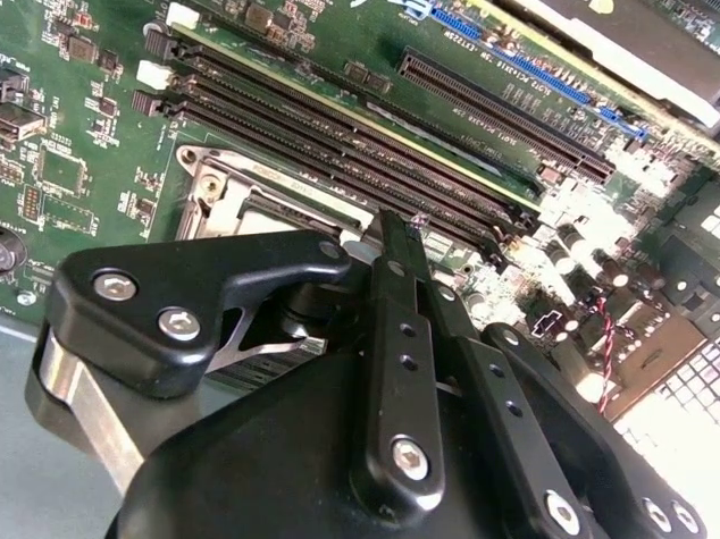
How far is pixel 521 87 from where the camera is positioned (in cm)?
16.1

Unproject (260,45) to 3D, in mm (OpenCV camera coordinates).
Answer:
(-33, -74, 147)

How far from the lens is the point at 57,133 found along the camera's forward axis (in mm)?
170

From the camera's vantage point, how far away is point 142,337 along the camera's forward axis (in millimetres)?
67

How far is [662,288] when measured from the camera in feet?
0.64

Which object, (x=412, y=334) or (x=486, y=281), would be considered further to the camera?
(x=486, y=281)

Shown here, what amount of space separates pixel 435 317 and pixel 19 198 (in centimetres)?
18.2

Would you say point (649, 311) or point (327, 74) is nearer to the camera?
point (327, 74)

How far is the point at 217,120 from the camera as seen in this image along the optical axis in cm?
16.2

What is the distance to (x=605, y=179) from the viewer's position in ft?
0.55

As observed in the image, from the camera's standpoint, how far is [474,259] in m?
0.20

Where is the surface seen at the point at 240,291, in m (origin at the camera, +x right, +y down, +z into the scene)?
(-0.024, 0.004, 0.089)

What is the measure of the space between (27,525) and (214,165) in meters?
0.15

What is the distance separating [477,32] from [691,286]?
0.448 feet

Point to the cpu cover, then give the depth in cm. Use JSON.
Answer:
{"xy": [240, 202], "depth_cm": 17.6}

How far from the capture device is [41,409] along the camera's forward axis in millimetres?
78

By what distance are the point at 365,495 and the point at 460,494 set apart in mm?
17

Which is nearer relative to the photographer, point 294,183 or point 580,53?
point 580,53
